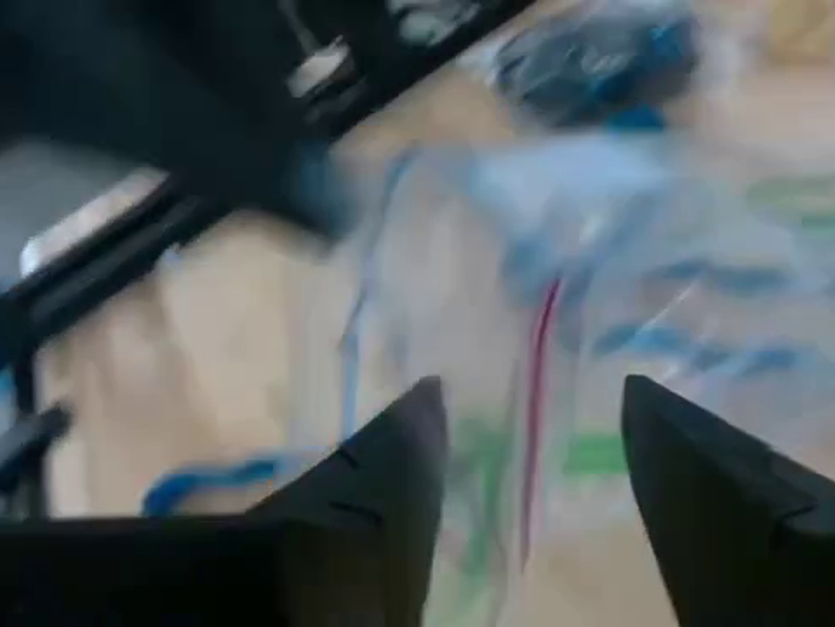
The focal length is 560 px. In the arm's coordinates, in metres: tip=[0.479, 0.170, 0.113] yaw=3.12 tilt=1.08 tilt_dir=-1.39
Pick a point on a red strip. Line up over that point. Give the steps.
Red strip: pixel (536, 368)
Going straight down, the gripper lands at: (645, 572)
Error right in the image ≈ -0.035 m
Error up in the image ≈ 0.095 m
Image right, in the arm's axes = (cos(yaw), sin(yaw)) = (cos(3.12), sin(3.12)) = (-1.000, 0.022)
Image up, in the arm's axes = (-sin(yaw), cos(yaw)) = (-0.022, -1.000)
Move = error right × image right + error up × image up = -0.035 × (-1.000, 0.022) + 0.095 × (-0.022, -1.000) = (0.033, -0.096) m
Target = tip + move = (0.479, 0.170) + (0.033, -0.096) = (0.512, 0.074) m
Distance to move = √(0.033² + (-0.096)²) = 0.102 m
Lined up already (within 0.02 m)? 0.102 ≥ 0.02, so no
